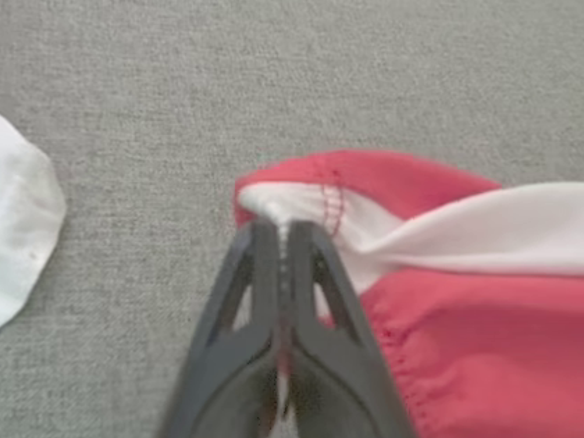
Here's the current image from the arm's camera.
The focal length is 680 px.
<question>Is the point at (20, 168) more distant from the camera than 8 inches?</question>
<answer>Nope</answer>
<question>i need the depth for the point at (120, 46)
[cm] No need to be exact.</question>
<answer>22 centimeters</answer>
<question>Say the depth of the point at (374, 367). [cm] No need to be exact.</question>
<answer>8 centimeters</answer>
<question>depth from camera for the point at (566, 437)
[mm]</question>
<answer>119 millimeters</answer>
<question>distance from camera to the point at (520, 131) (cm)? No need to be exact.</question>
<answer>26 centimeters</answer>
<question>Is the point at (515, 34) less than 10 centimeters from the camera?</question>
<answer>Nope</answer>
